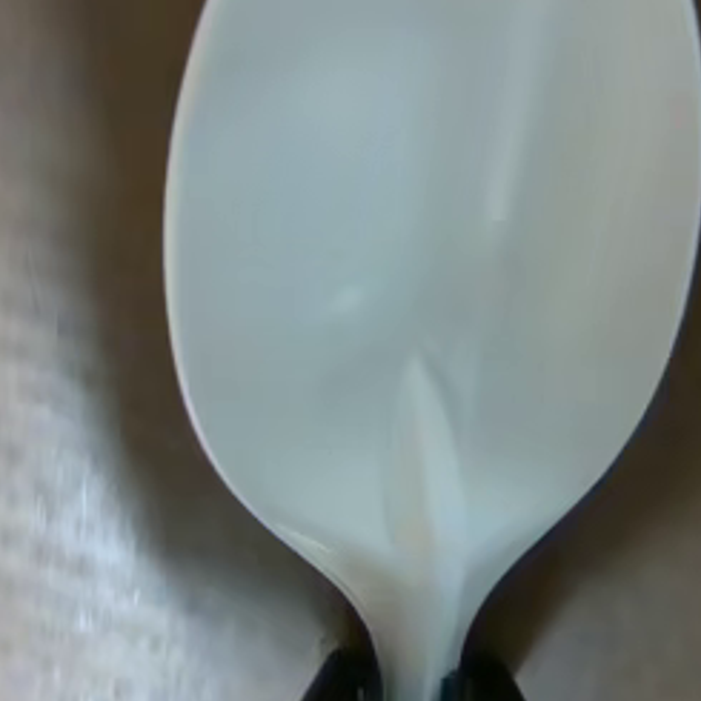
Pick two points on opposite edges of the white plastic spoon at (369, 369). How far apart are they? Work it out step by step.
Real span ≈ 4.2 cm
Edges: (178, 369), (662, 369)
Apparent span = 662 − 178 = 484 px
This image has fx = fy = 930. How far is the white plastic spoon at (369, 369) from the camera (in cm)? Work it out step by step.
Distance from the camera = focal length × real span / apparent span = 930 × 4.2 / 484 = 8.1 cm
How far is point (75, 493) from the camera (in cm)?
8.9
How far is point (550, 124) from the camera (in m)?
0.071
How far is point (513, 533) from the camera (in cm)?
8.9
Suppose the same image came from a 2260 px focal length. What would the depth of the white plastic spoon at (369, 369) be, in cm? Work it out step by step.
Distance from the camera = focal length × real span / apparent span = 2260 × 4.2 / 484 = 19.6 cm
